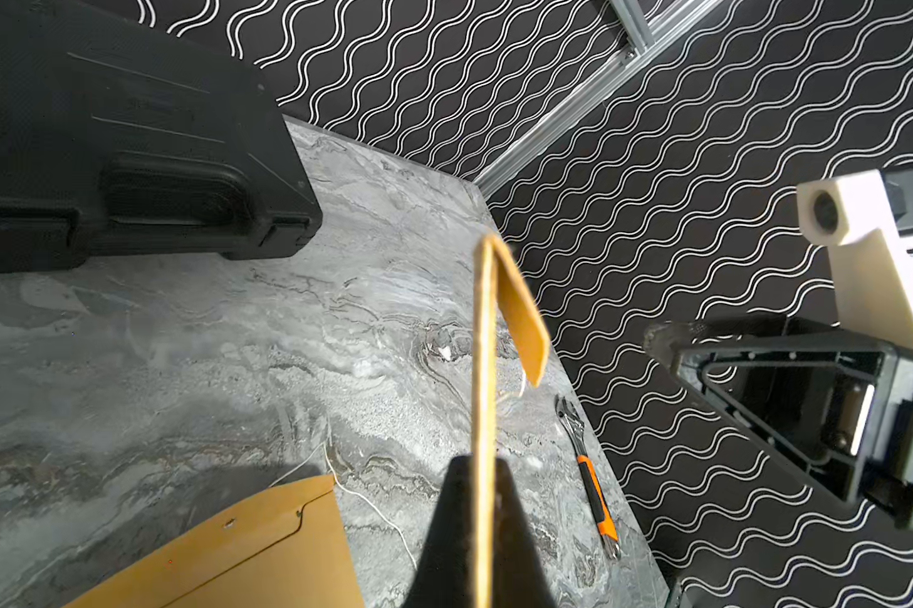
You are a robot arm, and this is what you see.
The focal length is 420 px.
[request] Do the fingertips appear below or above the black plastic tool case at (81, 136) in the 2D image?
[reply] below
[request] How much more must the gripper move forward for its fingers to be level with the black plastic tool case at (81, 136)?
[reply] 190 mm
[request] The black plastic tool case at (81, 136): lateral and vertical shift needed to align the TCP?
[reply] left by 241 mm; up by 29 mm
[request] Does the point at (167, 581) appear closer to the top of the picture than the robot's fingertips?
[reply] no
